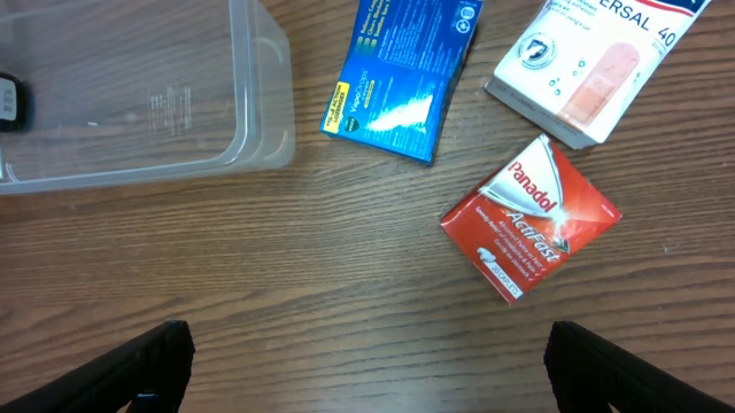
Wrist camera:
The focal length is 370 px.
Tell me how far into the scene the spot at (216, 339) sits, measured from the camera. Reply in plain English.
Roughly 31.1 cm.
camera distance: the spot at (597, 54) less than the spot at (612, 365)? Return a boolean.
false
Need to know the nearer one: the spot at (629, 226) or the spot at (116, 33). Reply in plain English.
The spot at (629, 226) is in front.
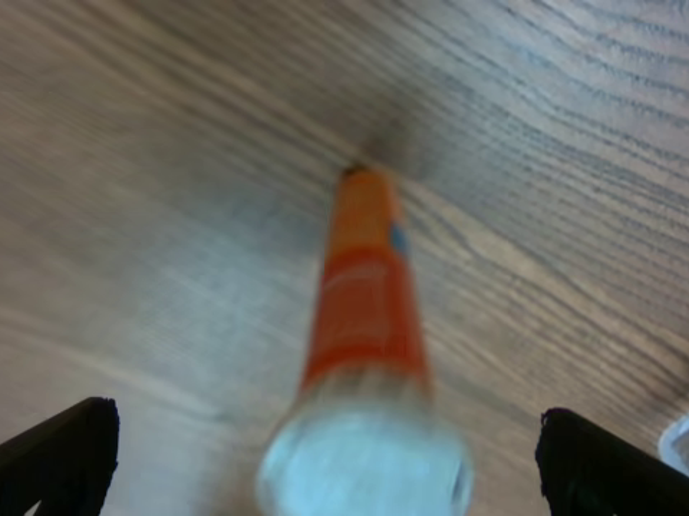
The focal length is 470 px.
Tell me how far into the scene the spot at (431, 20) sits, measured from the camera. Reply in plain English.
Roughly 16.6 cm.
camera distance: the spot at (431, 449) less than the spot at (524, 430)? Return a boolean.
true
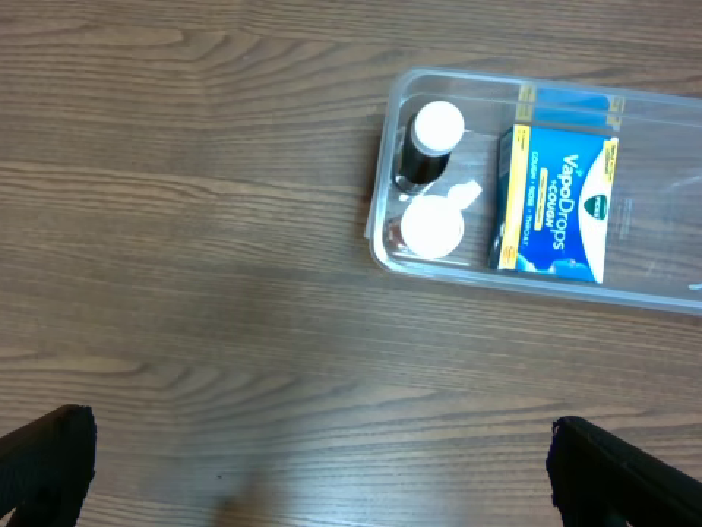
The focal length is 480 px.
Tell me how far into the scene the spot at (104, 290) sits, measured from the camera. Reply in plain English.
Roughly 39.4 cm.
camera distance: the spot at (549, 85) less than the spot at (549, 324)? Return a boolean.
true
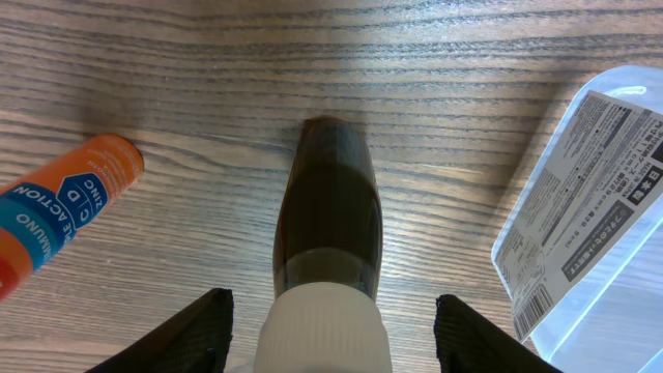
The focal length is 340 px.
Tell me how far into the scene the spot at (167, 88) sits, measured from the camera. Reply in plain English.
Roughly 14.7 cm.
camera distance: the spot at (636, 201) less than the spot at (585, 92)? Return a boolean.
true
